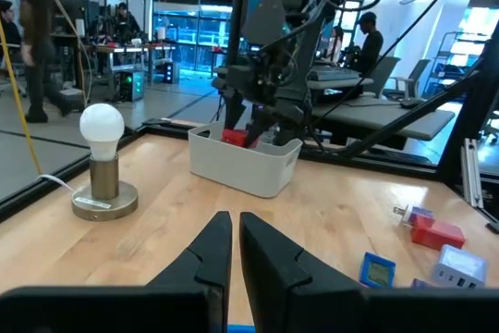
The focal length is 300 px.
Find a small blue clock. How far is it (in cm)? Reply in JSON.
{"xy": [377, 269], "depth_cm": 35.8}
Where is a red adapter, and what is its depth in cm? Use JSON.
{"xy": [435, 234], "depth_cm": 42.7}
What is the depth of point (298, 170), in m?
0.666
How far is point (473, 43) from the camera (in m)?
3.299
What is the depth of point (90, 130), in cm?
39.2
